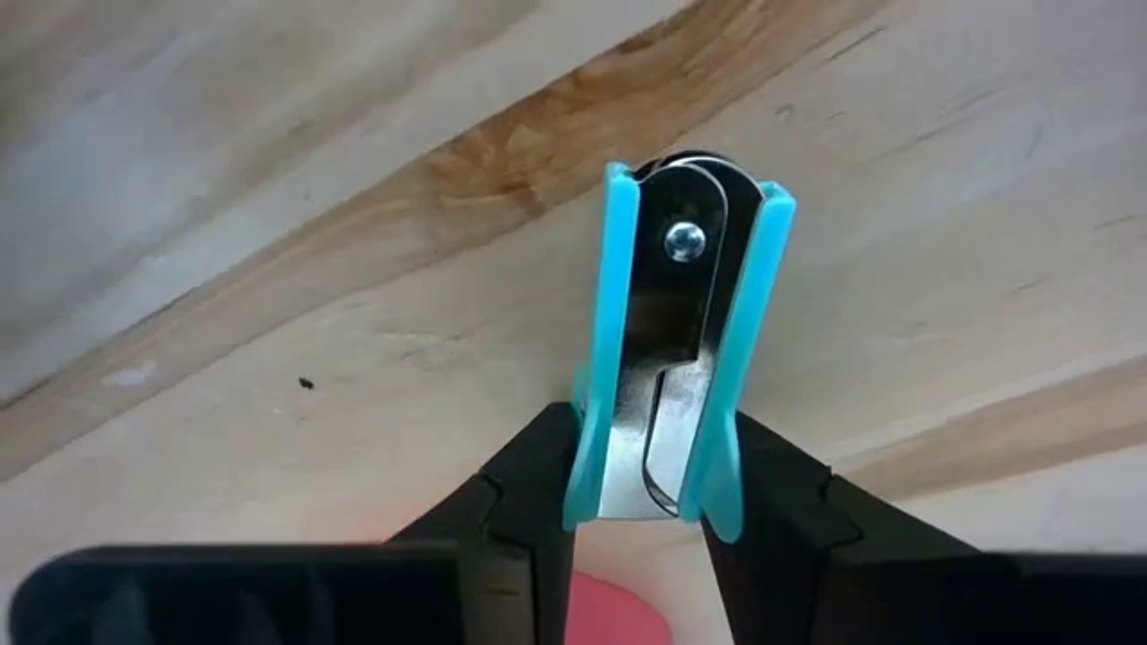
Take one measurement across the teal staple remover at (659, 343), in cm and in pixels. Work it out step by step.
Real size ≈ 2.2 cm
Edges: (592, 334), (752, 356)
Size in the image = √((752 − 592)² + (356 − 334)²) = 162 px
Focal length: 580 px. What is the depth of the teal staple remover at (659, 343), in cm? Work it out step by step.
Depth = focal length × real size ÷ size in the image = 580 × 2.2 ÷ 162 = 7.9 cm
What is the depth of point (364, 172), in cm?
7.9
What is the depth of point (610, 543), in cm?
12.8
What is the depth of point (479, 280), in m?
0.089
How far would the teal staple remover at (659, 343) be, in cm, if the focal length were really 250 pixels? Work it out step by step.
Depth = focal length × real size ÷ size in the image = 250 × 2.2 ÷ 162 = 3.4 cm
